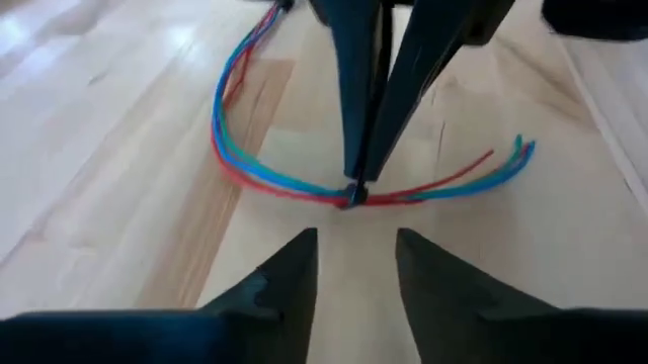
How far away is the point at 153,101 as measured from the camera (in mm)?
209

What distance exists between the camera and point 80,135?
19.1 centimetres

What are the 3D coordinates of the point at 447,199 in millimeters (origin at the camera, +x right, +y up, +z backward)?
(57, -7, -154)

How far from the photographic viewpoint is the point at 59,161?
17.8 cm

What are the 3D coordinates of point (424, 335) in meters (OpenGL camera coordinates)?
(0.024, -0.037, -0.081)

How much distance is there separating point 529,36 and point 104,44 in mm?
329

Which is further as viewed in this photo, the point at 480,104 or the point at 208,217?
the point at 480,104

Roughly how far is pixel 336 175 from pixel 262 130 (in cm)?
5.4

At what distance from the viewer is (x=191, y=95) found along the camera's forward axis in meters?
0.212

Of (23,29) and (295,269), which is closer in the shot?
(295,269)

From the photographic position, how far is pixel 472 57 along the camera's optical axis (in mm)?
230

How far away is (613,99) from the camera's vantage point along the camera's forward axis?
0.645 feet

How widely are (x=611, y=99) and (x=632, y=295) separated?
13.1 cm

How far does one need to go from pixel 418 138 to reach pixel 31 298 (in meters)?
0.190

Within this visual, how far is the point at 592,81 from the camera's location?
20.9cm

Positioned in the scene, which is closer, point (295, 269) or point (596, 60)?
point (295, 269)

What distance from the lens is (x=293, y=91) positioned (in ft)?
0.693
